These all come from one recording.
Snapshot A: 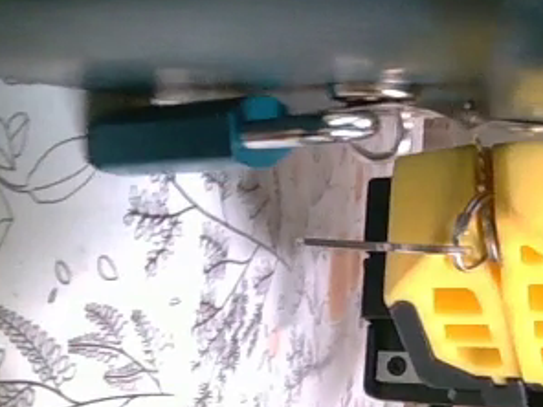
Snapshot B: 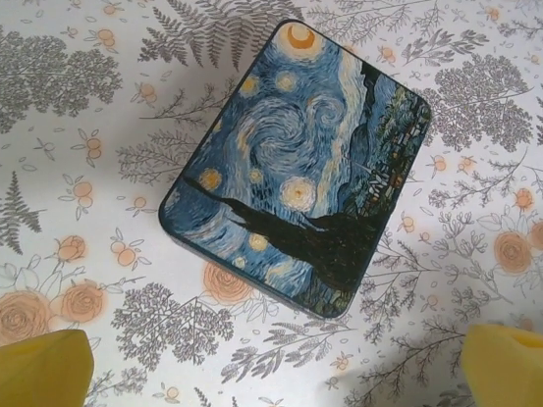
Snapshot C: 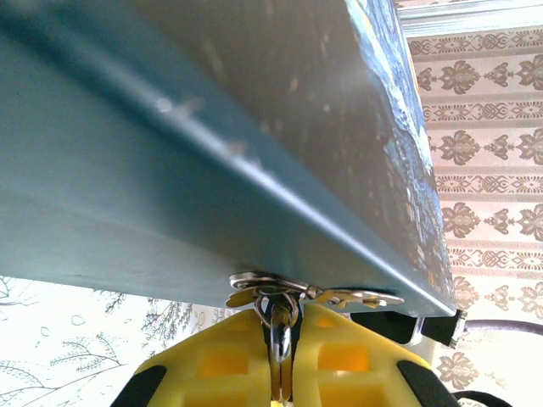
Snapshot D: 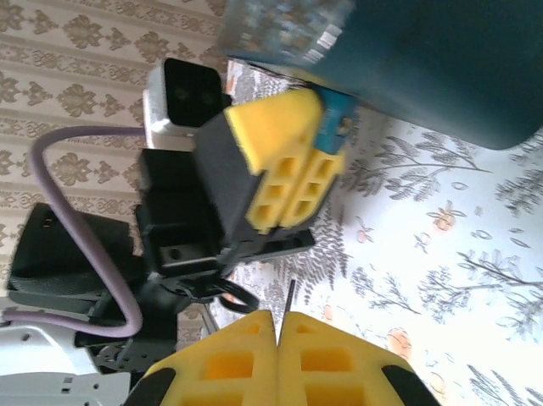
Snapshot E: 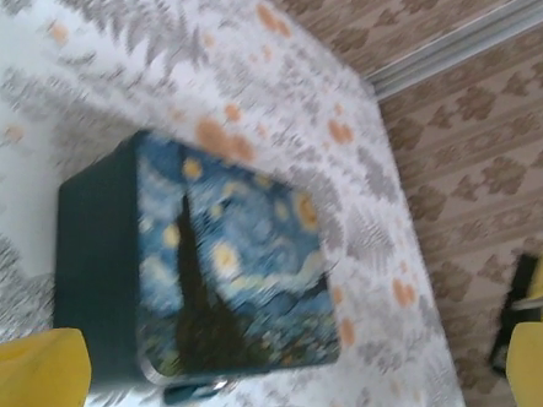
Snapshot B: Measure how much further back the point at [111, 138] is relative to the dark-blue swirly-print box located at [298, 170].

The point at [111, 138] is 5.6 cm farther back.

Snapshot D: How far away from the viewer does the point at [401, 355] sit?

Roughly 16.7 cm.

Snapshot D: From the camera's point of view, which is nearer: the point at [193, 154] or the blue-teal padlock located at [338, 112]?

the blue-teal padlock located at [338, 112]

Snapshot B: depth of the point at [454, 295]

It's 32.9 cm away.

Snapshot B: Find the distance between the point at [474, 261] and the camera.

It's about 34.0 cm away.

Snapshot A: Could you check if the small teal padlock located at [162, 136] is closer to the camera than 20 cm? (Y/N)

Y

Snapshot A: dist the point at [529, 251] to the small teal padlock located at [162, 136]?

Roughly 7.0 cm.

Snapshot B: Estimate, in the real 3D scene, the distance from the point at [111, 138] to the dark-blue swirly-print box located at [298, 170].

Somewhere around 15.6 cm.

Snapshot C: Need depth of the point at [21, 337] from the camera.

10.0 cm from the camera.

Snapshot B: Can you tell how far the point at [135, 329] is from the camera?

Roughly 27.3 cm.

